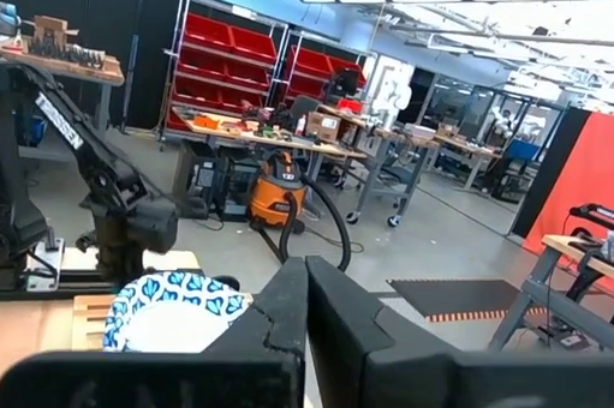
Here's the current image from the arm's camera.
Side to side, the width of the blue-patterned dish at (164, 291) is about 8.1 cm.
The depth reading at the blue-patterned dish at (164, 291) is 49.2 cm.
